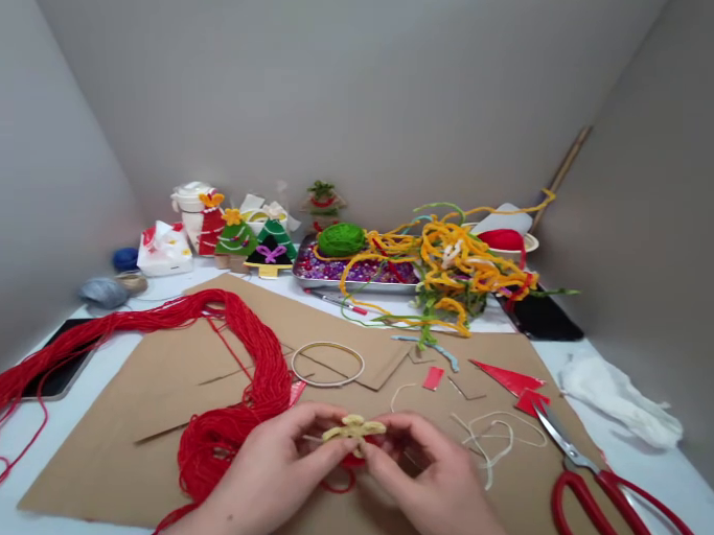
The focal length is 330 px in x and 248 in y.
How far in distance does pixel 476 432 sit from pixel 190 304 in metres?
0.428

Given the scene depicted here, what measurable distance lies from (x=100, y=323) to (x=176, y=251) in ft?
0.699

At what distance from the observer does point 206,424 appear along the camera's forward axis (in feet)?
0.977

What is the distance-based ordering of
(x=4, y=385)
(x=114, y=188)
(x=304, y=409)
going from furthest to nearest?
(x=114, y=188)
(x=4, y=385)
(x=304, y=409)

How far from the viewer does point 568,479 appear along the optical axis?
321 mm

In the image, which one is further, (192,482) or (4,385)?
(4,385)

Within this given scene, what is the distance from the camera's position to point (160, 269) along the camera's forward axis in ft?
1.799

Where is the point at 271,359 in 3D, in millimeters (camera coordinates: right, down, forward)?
(-106, 151, 385)

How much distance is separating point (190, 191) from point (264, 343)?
382 millimetres

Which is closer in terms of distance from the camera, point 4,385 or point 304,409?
point 304,409

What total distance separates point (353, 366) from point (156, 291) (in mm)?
385

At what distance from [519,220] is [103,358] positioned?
2.443ft

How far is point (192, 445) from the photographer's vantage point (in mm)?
288

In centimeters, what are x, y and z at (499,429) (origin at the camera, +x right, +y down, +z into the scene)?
(14.7, 22.8, 36.0)

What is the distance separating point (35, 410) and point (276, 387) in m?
0.292

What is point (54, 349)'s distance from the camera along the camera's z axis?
36.4 centimetres

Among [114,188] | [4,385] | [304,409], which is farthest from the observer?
[114,188]

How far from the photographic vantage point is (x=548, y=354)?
0.470 meters

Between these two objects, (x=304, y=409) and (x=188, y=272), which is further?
(x=188, y=272)

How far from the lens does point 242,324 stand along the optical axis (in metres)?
0.438

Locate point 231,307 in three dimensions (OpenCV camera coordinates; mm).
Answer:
(-188, 81, 464)

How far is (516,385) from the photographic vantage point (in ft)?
1.349

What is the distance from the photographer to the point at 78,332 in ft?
1.283
